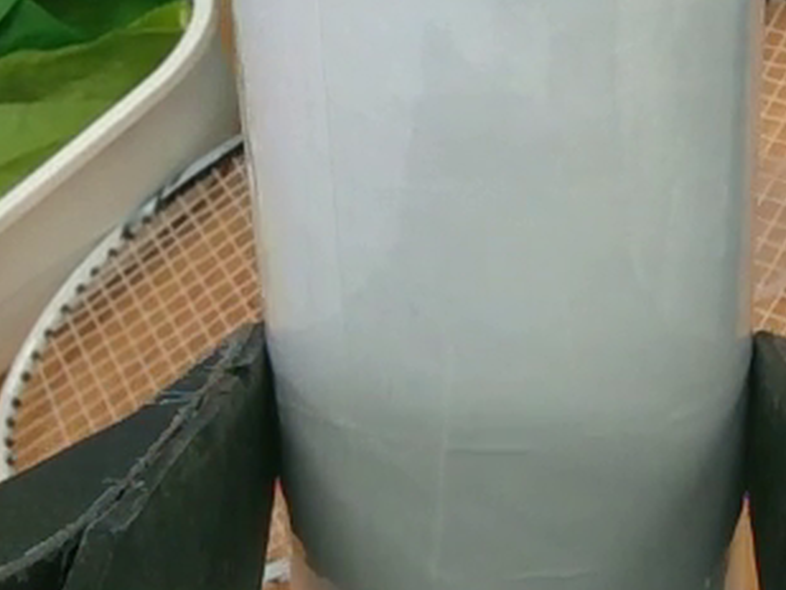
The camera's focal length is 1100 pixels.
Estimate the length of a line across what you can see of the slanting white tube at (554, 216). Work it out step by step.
Actual size ≈ 5.2 cm
Endpoints: (258, 216), (746, 216)
Apparent size = 746 − 258 = 488 px
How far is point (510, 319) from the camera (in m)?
0.109
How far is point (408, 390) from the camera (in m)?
0.113
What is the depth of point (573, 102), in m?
0.103
